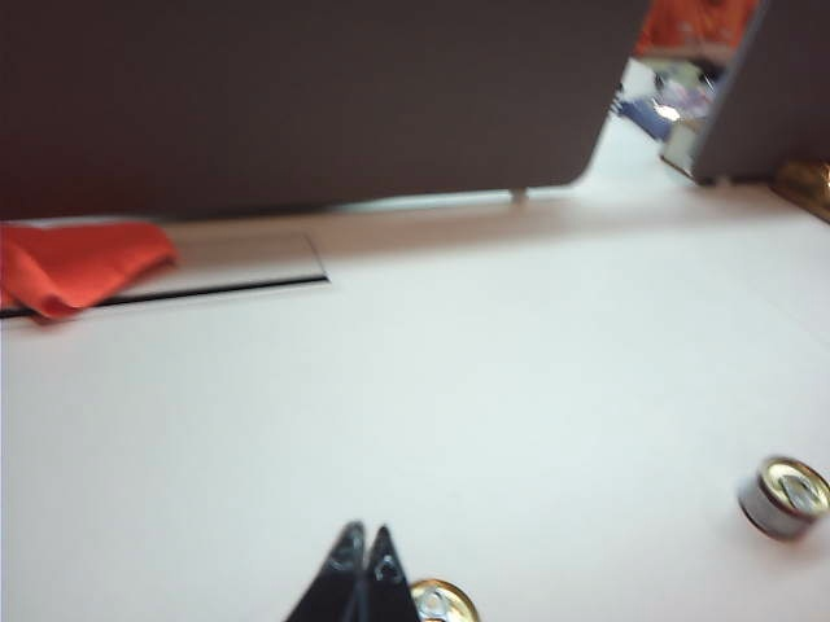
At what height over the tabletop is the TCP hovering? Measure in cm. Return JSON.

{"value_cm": 28.4}

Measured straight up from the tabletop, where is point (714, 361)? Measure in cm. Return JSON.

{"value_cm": 0.0}

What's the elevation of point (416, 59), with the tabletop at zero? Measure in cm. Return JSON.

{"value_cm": 19.5}

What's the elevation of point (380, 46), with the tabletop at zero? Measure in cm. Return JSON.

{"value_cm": 20.6}

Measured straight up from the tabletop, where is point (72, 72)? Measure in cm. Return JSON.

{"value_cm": 17.4}

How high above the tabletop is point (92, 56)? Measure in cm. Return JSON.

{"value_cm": 18.8}

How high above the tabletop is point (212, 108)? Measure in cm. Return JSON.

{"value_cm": 14.1}

